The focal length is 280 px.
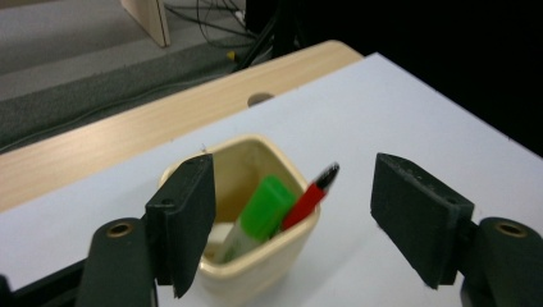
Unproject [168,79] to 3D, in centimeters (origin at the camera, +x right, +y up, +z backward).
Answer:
(-53.6, 38.4, -144.1)

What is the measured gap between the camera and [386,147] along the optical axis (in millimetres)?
365

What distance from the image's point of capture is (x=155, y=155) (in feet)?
1.04

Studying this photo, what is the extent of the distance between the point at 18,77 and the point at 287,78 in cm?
154.4

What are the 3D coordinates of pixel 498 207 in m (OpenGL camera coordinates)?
(0.267, -0.064, -0.324)

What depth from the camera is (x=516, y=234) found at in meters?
0.06

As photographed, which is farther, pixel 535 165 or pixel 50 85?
pixel 50 85

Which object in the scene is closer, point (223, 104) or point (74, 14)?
point (223, 104)

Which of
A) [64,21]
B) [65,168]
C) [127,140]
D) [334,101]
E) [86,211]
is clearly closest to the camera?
[86,211]

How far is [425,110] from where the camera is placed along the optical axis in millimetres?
419

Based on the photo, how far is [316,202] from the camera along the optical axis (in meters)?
0.16

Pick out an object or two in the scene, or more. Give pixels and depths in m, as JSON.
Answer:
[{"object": "red pen", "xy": [309, 196], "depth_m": 0.160}, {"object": "green marker", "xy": [260, 214], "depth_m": 0.172}]

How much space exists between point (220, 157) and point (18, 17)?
222.0cm

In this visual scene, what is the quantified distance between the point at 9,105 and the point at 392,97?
1.57 metres

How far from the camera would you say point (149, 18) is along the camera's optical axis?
1.56 meters

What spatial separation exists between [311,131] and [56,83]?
1492 mm

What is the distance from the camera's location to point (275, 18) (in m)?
1.23

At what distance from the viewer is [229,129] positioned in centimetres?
35.6
